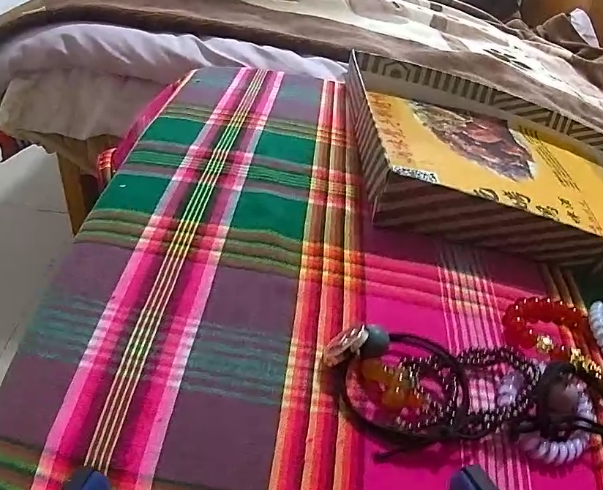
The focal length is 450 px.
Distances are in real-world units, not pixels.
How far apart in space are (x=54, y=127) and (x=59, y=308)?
529 mm

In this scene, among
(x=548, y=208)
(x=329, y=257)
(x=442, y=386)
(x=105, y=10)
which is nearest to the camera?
(x=442, y=386)

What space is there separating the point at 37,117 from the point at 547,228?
650 millimetres

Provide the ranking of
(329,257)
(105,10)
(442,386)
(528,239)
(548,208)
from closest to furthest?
(442,386) < (329,257) < (528,239) < (548,208) < (105,10)

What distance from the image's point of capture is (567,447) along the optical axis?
0.148 meters

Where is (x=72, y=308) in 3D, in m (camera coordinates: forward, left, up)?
(0.167, 0.094, -0.023)

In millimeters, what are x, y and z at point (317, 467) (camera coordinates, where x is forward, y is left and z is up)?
(135, -6, -73)

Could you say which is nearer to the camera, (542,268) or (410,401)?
(410,401)

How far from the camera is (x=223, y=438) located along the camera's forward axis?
13.7 centimetres

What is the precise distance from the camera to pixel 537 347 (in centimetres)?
18.2

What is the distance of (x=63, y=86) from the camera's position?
1.821 ft

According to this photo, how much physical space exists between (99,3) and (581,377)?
0.715 m

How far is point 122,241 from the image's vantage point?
7.90 inches

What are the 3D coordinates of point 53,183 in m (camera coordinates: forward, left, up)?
(1.065, 0.646, 0.194)

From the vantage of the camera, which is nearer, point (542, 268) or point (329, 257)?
point (329, 257)

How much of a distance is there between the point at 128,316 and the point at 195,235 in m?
0.057

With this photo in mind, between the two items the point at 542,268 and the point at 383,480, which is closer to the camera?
the point at 383,480

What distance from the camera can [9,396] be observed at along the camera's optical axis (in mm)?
132

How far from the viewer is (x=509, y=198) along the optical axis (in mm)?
296

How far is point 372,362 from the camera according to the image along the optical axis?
163mm

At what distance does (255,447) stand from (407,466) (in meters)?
0.054

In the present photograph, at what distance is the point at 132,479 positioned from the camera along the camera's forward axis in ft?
0.394

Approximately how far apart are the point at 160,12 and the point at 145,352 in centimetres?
59.5
